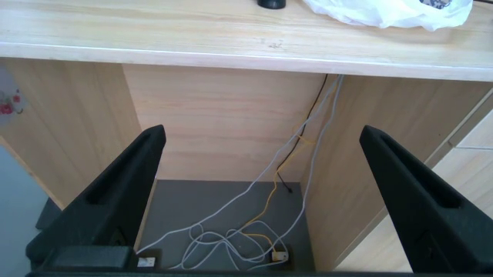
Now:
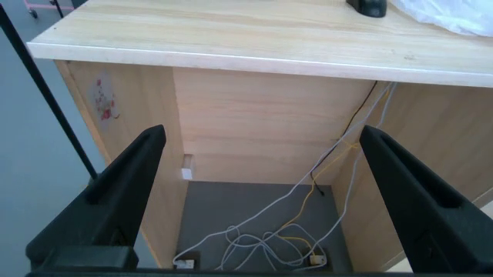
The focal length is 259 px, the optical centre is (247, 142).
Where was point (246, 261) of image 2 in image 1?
[208, 258]
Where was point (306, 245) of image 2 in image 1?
[267, 242]
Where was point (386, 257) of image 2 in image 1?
[338, 252]
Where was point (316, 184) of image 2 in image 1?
[283, 181]
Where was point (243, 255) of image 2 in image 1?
[204, 252]
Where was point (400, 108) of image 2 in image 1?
[348, 102]
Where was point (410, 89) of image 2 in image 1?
[356, 84]
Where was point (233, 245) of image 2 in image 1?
[195, 242]
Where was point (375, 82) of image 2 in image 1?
[326, 76]
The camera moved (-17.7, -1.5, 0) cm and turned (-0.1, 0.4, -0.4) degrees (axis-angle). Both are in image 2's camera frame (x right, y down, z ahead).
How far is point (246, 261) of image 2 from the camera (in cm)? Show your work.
Match in image 1: (208, 258)
Lens distortion: small
Without the rotation = (208, 258) rotated by (0.1, -0.4, 0.4) degrees = (205, 257)
Parallax in x = 205 − 246 = -41 px
Pixels from centre = 205 − 247 = -42 px
Depth = (focal length × move right − pixels from centre × move ahead) / parallax = (259 × (-17.7) − (-42) × 0) / (-41) = (-4584.3 − 0) / (-41) = -4584.3 / (-41) = 111.8 cm
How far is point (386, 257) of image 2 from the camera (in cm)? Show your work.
Match in image 1: (338, 252)
Lens distortion: small
Without the rotation = (338, 252) rotated by (0.1, -0.4, 0.4) degrees = (335, 252)
Parallax in x = 335 − 386 = -51 px
Pixels from centre = 335 − 247 = 88 px
Depth = (focal length × move right − pixels from centre × move ahead) / parallax = (259 × (-17.7) − 88 × 0) / (-51) = (-4584.3 − 0) / (-51) = -4584.3 / (-51) = 89.9 cm
